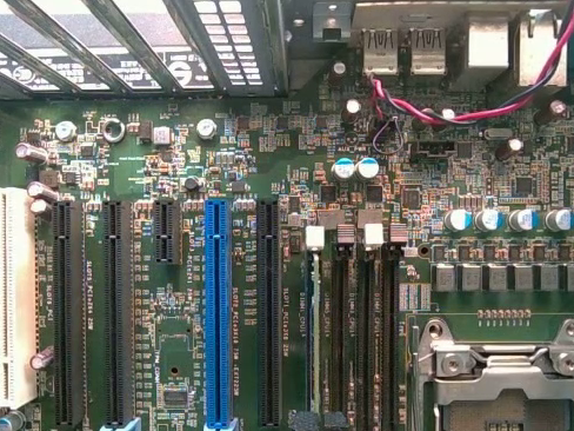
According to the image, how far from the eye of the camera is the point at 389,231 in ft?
0.562

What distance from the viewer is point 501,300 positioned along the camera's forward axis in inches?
7.31

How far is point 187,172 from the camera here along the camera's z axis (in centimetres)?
19.4

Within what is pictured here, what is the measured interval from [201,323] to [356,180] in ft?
0.284

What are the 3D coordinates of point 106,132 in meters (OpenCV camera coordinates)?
(-0.074, -0.034, 0.195)

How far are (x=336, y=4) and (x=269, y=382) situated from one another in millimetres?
141

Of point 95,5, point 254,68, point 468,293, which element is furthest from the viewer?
point 468,293

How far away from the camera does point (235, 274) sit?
7.49 inches

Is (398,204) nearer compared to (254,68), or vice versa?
(254,68)

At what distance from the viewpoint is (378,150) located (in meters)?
0.189

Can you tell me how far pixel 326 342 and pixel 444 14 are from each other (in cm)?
12.9

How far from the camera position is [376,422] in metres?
0.182

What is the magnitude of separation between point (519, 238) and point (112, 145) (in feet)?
0.564

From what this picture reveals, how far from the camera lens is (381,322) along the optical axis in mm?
185

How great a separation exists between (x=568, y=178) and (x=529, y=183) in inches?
0.66

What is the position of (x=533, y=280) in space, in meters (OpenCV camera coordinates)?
(0.099, 0.026, 0.182)

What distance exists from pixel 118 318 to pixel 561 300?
0.180 meters

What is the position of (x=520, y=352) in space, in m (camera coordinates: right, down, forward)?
(0.094, 0.055, 0.181)

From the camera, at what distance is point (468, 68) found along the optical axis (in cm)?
16.6

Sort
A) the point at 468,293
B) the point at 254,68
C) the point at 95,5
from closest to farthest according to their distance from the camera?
the point at 95,5
the point at 254,68
the point at 468,293

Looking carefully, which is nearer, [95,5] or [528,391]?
[95,5]

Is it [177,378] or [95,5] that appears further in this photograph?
[177,378]

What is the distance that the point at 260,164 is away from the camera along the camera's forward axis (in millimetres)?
193
